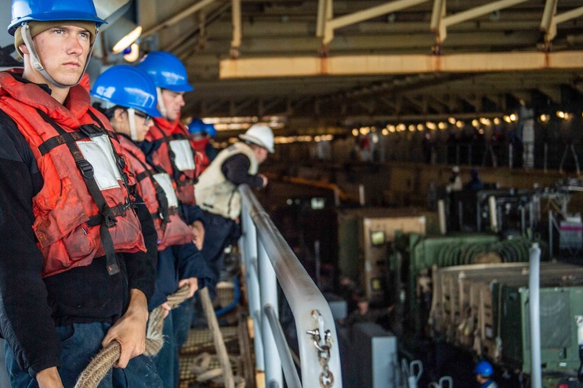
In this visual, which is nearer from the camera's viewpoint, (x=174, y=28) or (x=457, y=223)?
(x=174, y=28)

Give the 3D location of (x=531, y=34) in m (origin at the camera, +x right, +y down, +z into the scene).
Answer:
(5.23, -3.48, 15.27)

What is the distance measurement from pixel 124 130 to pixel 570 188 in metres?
12.2

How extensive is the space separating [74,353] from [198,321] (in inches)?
178

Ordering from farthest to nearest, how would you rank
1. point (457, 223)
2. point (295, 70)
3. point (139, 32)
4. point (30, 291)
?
point (457, 223) → point (295, 70) → point (139, 32) → point (30, 291)

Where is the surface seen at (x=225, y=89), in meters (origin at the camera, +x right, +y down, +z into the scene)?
(-2.03, -3.19, 21.09)

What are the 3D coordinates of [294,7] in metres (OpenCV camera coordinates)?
(0.05, -3.25, 12.06)

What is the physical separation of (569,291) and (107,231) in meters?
8.55

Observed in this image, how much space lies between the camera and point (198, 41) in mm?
10961

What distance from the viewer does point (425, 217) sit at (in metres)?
15.6

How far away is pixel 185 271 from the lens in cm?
366

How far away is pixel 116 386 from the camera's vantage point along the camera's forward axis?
2237 mm

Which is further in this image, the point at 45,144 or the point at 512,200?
the point at 512,200

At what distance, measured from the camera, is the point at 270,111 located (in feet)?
86.7

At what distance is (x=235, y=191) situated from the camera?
5.66 metres

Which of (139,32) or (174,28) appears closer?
(139,32)

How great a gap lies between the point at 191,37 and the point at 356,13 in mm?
3746

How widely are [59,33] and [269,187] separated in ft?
81.2

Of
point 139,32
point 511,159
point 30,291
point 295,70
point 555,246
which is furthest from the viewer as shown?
point 511,159

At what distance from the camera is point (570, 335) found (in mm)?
9409

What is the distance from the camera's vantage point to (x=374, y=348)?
31.5 feet

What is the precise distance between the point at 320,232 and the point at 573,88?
908 centimetres

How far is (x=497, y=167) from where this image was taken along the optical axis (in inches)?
942
